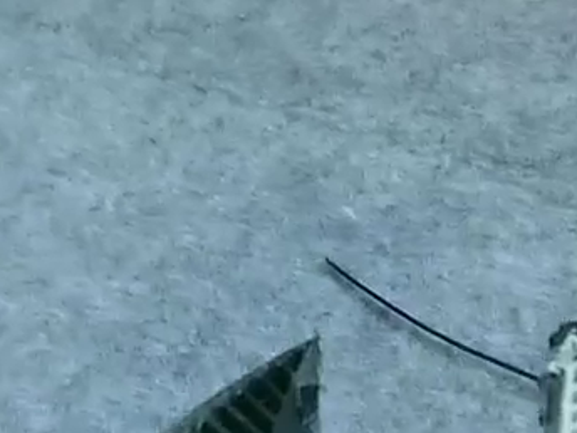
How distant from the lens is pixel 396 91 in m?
0.25

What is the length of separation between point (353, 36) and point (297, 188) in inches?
2.34

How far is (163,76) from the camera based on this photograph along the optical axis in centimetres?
28.9

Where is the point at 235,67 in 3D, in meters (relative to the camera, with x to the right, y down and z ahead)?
(-0.019, -0.054, 0.280)

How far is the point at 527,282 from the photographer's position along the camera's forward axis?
0.21 m

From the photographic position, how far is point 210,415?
0.11m

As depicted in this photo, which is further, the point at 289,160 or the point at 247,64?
the point at 247,64

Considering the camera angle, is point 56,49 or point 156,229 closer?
point 156,229

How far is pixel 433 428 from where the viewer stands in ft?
0.68

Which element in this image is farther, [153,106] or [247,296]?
[153,106]

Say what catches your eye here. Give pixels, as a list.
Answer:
- black cable tie (435, 333)

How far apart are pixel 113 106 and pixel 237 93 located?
0.165ft

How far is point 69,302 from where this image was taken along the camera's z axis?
0.871 ft

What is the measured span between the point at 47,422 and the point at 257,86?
0.438ft

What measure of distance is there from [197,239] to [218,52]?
0.241 feet

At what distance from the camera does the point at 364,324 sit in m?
0.23

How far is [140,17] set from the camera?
11.99 inches

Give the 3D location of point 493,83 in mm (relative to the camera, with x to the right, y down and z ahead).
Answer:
(66, -43, 242)
